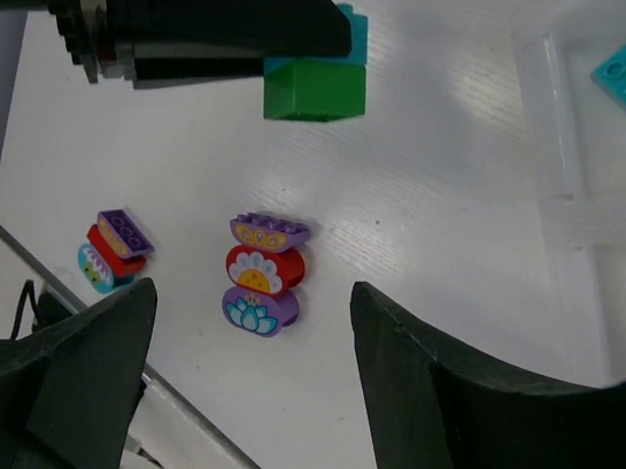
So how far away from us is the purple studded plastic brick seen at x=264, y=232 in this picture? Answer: Looks like 37.8 centimetres.
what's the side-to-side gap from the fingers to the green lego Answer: Probably 2.1 centimetres right.
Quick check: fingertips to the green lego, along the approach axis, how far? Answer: 7.2 centimetres ahead.
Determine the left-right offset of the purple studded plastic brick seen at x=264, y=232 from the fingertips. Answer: 0.2 centimetres right, roughly.
